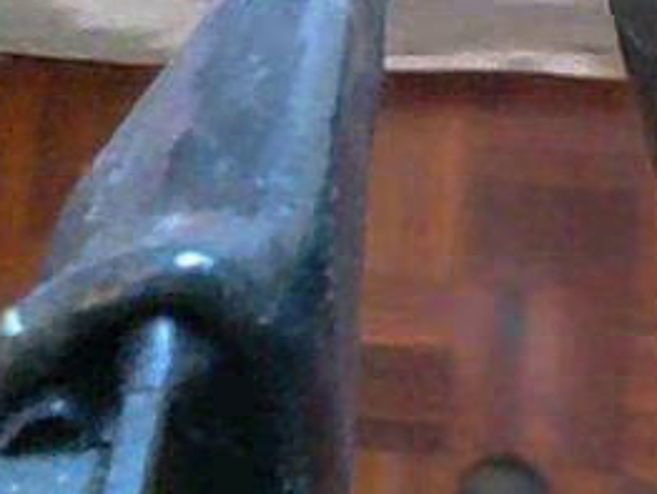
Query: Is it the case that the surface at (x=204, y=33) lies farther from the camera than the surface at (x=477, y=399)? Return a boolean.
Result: false
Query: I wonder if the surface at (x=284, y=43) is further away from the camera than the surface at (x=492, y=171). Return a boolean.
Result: false
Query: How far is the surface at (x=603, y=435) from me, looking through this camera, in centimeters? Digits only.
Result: 70.0
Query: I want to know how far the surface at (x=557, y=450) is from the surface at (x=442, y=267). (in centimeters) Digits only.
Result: 15.1
